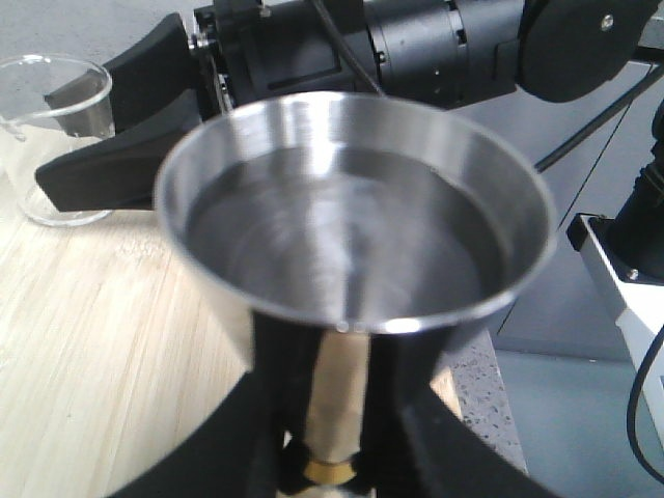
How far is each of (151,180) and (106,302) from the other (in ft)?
0.170

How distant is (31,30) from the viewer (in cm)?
41.1

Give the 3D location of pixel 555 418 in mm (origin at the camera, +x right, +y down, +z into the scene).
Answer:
(504, 431, 1169)

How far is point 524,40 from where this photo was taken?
21.6 cm

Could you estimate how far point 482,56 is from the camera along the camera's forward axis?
21.8 cm

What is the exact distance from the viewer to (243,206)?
0.277 feet

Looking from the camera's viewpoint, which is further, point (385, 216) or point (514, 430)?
point (514, 430)

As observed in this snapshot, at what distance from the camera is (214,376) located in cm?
18.6

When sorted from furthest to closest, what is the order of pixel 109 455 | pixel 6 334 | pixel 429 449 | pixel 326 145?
1. pixel 6 334
2. pixel 109 455
3. pixel 326 145
4. pixel 429 449

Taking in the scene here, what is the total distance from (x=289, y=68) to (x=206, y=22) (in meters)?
0.054

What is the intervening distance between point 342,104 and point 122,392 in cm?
14.0

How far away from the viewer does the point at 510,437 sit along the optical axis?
20.3 centimetres

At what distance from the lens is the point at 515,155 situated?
0.262ft

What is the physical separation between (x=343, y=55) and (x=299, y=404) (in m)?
0.159

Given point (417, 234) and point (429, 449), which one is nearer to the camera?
point (429, 449)

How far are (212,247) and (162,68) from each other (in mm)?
186

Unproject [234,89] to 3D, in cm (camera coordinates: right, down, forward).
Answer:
(-3.9, -5.5, 20.3)

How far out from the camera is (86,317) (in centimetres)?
19.8

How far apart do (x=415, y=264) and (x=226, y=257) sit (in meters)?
0.034

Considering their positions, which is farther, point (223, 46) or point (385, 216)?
point (223, 46)

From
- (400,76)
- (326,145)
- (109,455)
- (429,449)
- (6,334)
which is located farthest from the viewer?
(400,76)

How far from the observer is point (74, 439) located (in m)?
0.164

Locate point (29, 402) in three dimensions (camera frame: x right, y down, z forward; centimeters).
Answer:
(-10.0, 5.7, 17.0)
